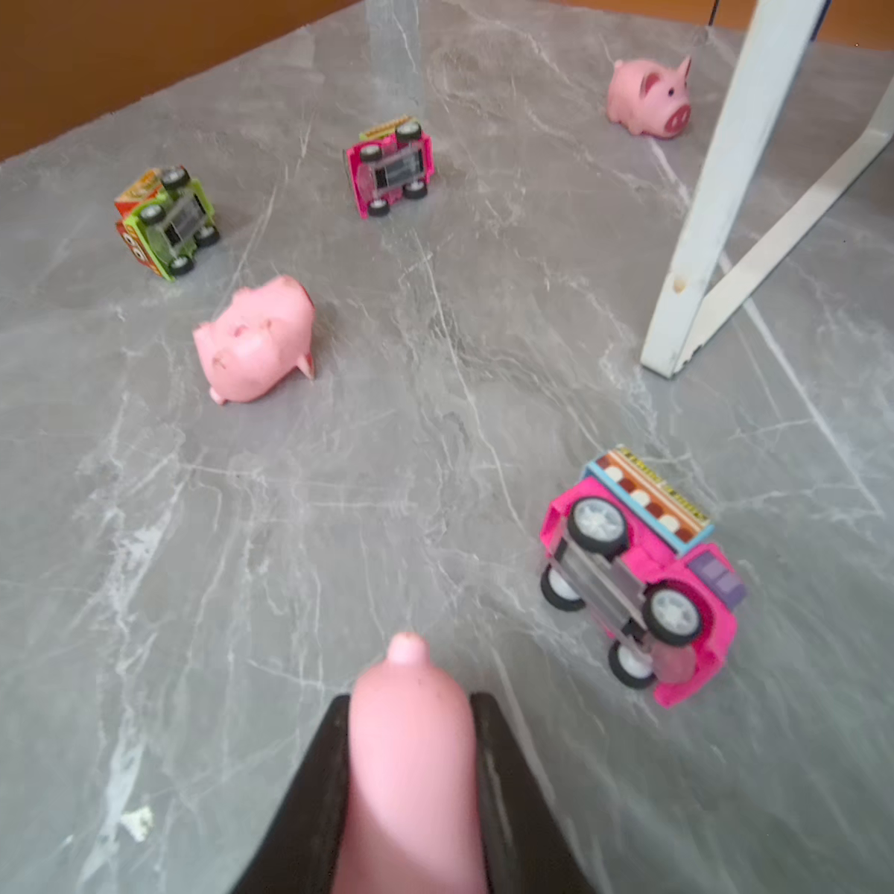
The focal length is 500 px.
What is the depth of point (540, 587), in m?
0.135
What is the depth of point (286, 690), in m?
0.129
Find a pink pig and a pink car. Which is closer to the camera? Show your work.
Pink pig: at (253, 346), depth ≈ 17.1 cm
Pink car: at (635, 563), depth ≈ 11.0 cm
Compare the depths: 11.0 < 17.1
Closer to the camera: pink car
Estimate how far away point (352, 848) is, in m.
0.071
